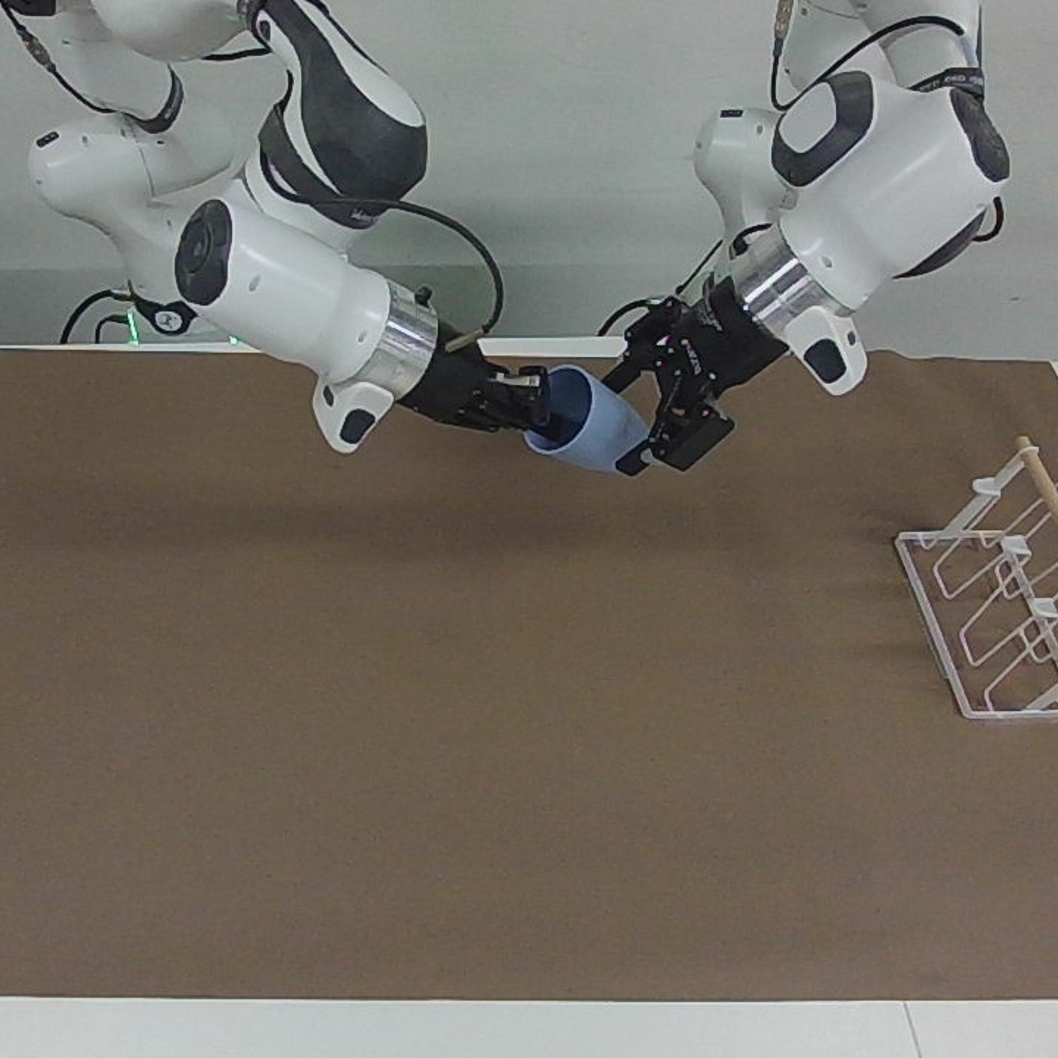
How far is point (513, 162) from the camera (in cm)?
170.2
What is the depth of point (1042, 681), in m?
0.961
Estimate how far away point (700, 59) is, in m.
1.554
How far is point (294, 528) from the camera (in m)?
1.070
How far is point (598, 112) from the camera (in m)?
1.624
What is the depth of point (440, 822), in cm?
87.3
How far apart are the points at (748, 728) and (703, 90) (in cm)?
119.4
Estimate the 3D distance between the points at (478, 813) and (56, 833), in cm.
40.2
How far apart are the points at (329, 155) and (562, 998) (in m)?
0.702
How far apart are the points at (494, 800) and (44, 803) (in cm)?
43.6
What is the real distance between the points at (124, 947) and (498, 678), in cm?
43.2
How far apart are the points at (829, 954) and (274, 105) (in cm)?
83.3
